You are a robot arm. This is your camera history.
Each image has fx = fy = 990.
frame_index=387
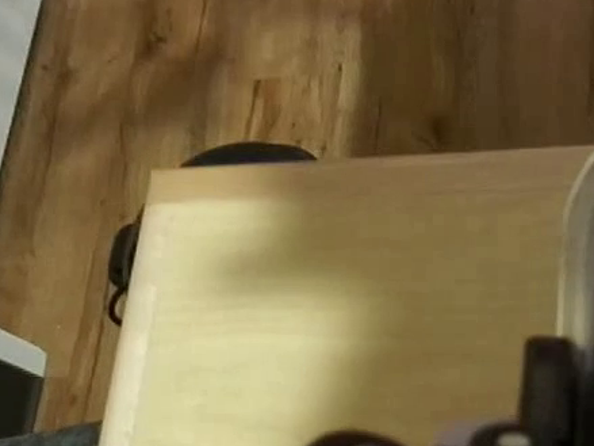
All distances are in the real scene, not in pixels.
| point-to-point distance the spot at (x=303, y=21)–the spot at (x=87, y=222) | 0.440m |
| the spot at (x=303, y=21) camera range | 1.526m |
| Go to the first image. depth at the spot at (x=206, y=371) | 0.439m |
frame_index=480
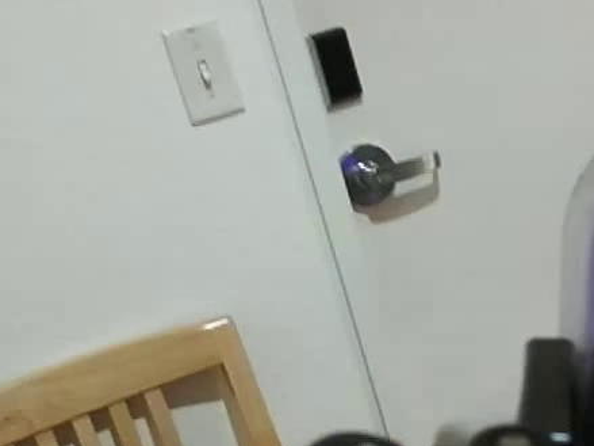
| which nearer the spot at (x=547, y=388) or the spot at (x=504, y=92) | The spot at (x=547, y=388) |
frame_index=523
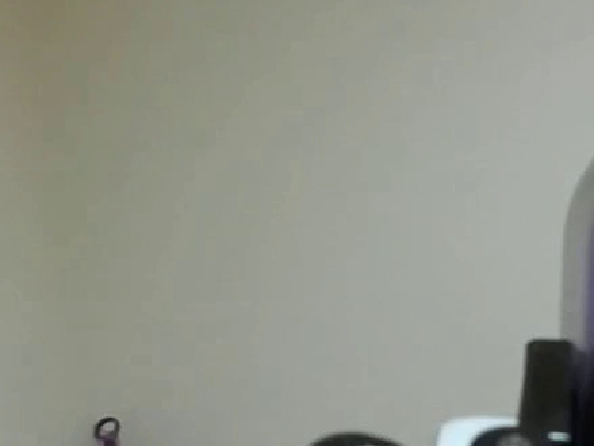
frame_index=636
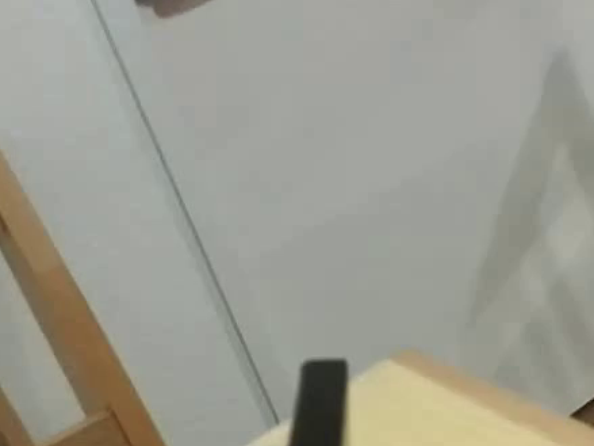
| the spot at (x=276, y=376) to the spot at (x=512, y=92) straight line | 0.598m |
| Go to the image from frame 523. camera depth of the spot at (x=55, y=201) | 1.520m |
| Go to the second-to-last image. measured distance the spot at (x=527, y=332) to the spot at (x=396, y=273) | 0.199m |
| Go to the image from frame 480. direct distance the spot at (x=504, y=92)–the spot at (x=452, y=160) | 0.133m |
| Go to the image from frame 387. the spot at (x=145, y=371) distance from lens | 0.451m |
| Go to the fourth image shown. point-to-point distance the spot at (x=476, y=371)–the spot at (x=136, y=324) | 0.641m |
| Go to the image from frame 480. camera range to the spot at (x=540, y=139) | 1.531m |
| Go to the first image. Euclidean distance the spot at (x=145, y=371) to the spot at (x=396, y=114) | 0.991m |
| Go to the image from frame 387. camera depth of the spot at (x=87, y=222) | 1.520m |
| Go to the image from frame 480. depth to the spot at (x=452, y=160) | 1.488m |
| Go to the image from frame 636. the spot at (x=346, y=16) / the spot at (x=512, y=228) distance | 0.440m |
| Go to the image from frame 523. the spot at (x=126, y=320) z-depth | 1.461m |
